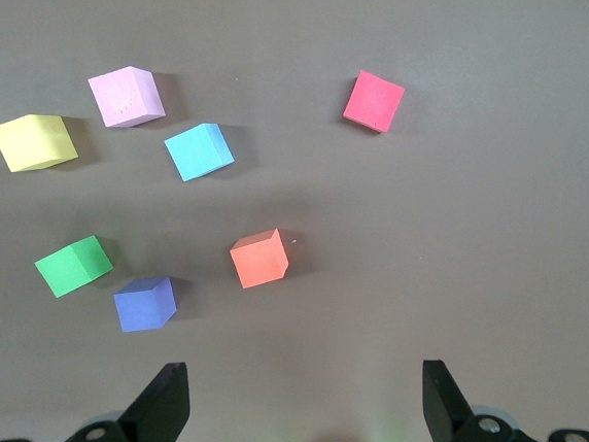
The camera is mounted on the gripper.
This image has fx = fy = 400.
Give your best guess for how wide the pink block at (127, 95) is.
7.6 cm
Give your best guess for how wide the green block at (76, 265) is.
5.9 cm
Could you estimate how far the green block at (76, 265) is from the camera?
55.5 cm
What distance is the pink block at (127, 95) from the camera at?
51.2 cm
